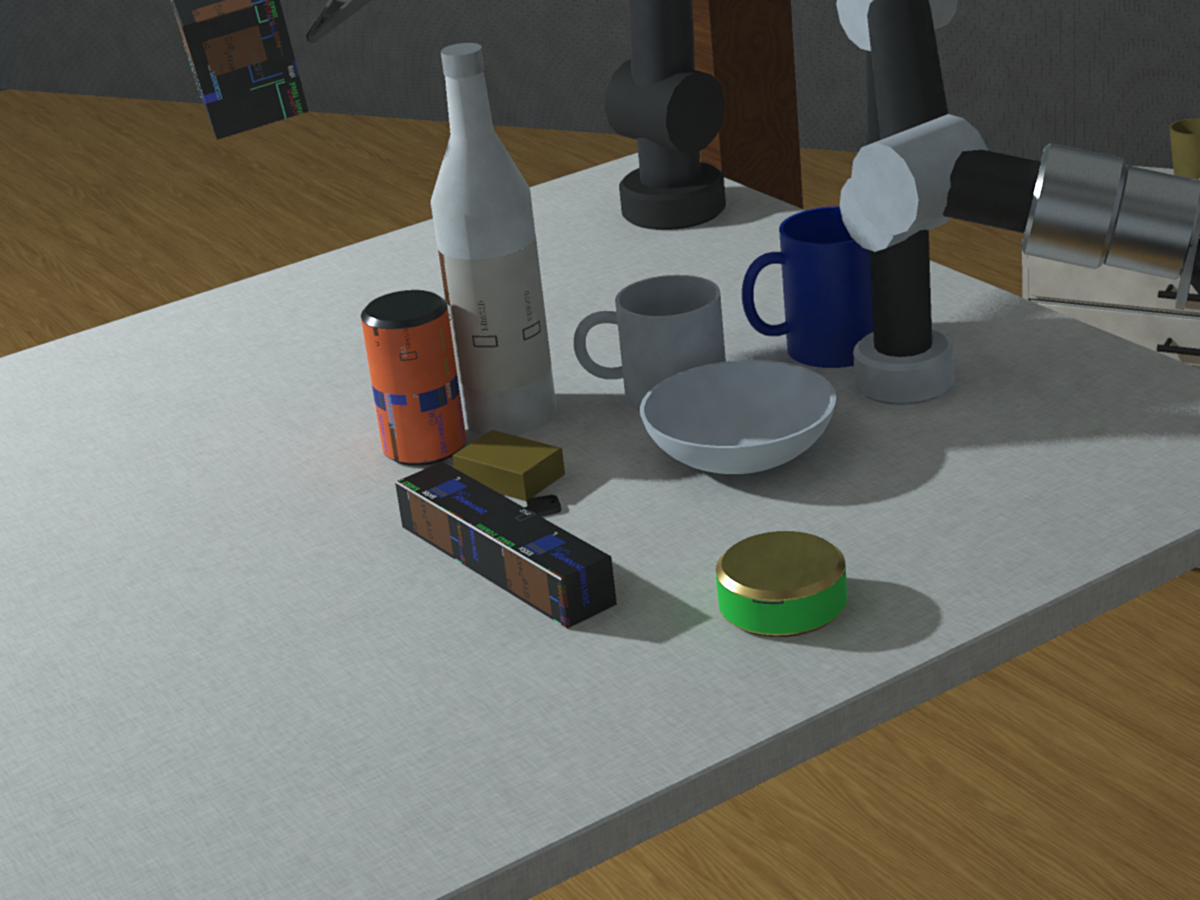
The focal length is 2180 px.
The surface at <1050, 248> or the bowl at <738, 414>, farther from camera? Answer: the bowl at <738, 414>
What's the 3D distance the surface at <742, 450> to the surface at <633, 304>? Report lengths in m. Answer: 0.2 m
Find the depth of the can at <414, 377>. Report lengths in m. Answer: 1.6 m
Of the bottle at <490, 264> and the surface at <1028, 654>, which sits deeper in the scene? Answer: the surface at <1028, 654>
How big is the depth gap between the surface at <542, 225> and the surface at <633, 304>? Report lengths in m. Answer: 0.4 m
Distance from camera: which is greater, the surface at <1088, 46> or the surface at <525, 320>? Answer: the surface at <1088, 46>
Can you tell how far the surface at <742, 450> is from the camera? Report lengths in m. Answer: 1.6 m
